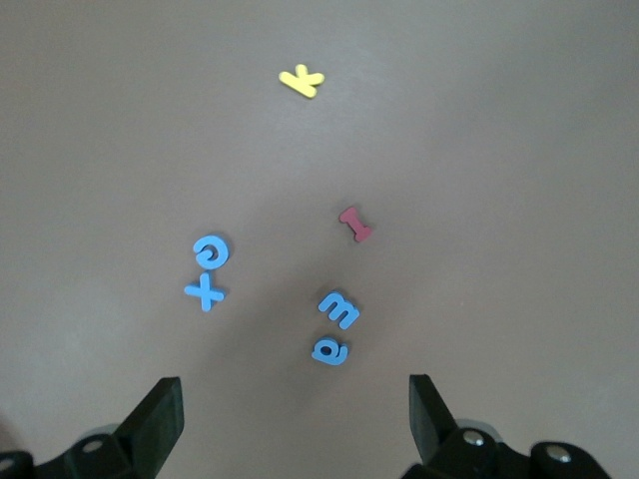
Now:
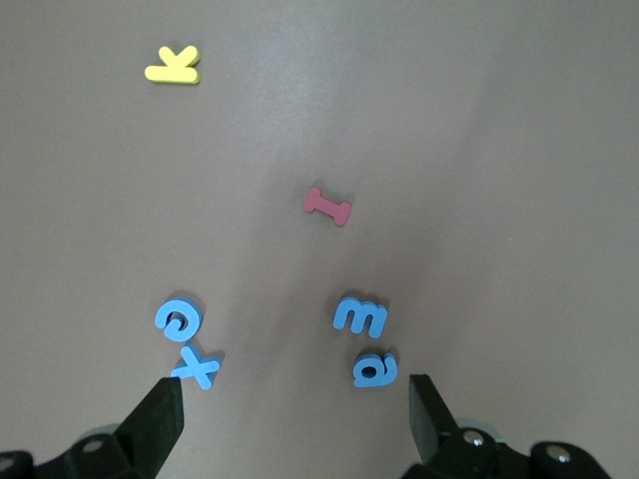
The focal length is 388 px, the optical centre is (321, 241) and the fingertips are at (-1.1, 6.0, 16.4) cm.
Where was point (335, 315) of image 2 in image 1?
[323, 301]
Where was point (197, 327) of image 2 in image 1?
[221, 264]
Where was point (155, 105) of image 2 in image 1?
[273, 98]
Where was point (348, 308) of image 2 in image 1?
[334, 299]
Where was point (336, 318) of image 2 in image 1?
[323, 303]
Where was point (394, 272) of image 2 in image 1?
[377, 290]
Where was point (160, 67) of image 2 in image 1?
[292, 76]
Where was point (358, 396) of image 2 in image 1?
[310, 365]
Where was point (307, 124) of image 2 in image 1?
[372, 161]
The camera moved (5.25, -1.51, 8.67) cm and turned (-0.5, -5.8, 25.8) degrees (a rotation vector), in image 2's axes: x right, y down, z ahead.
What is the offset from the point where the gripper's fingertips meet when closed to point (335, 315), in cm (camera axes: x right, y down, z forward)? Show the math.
Same point in image 1: (323, 301)
Lens distortion: small
With the camera's turn undone = (323, 301) rotated by (0.5, 5.8, -25.8) degrees = (387, 283)
Shift in x = 387 − 335 = 52 px
Pixels from centre = 387 − 321 = 66 px
Depth = (focal length × move right − pixels from centre × move ahead) ÷ shift = (388 × 5.25 − 66 × 8.67) ÷ 52 = (2037 − 572.22) ÷ 52 = 1464.78 ÷ 52 = 28.2 cm
Right of the camera = (x − centre x) × depth ÷ focal length = (335 − 321) × 28.2 ÷ 388 = 1.0 cm
Down from the camera = (y − centre y) × depth ÷ focal length = (315 − 241) × 28.2 ÷ 388 = 5.4 cm
Offset = (right, down, depth) − fingertips = (1.0, 5.4, 28.2) − (-1.1, 6.0, 16.4) = (2.1, -0.6, 11.8) cm
Would the fingertips close on that exact spot? no
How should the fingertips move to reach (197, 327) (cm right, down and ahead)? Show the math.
Same point in image 1: (221, 264)
Lens distortion: small
With the camera's turn undone = (221, 264) rotated by (0.5, 5.8, -25.8) degrees = (279, 292)
Shift in x = 279 − 197 = 82 px
Pixels from centre = 279 − 321 = -42 px
Depth = (focal length × move right − pixels from centre × move ahead) ÷ shift = (388 × 5.25 − (-42) × 8.67) ÷ 82 = (2037 − (-364.14)) ÷ 82 = 2401.14 ÷ 82 = 29.3 cm
Right of the camera ≈ -9.5 cm
Down from the camera ≈ 6.6 cm
Offset = (right, down, depth) − fingertips = (-9.5, 6.6, 29.3) − (-1.1, 6.0, 16.4) = (-8.4, 0.6, 12.9) cm
Would the fingertips close on that exact spot? no
